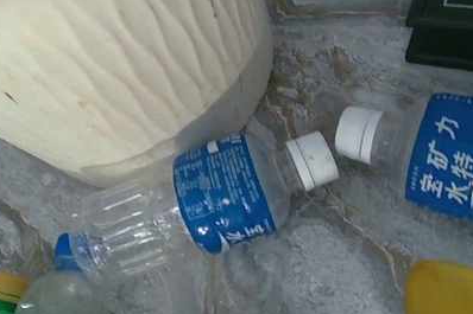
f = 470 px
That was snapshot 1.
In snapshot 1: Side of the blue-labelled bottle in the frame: right.
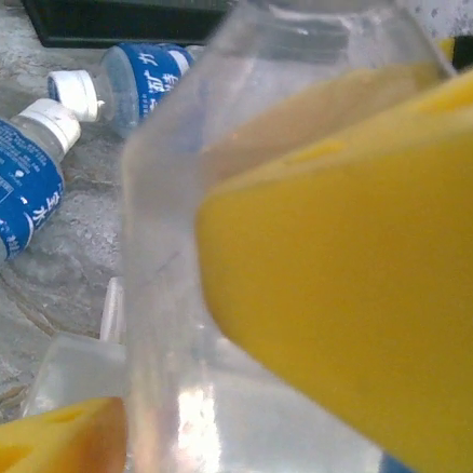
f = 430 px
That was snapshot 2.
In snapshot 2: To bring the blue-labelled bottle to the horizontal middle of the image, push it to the right.
